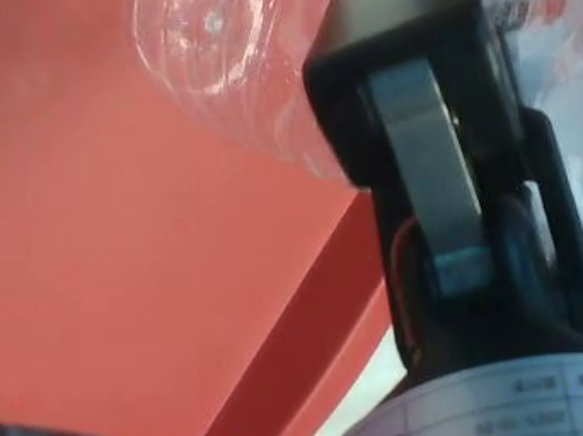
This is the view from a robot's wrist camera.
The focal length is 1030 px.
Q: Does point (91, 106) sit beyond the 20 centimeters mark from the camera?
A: yep
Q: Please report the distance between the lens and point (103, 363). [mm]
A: Depth: 400 millimeters.
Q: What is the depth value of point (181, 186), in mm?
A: The camera is 402 millimeters from point (181, 186).
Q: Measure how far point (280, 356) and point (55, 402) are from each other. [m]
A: Somewhere around 0.102 meters.
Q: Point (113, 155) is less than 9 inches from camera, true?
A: nope
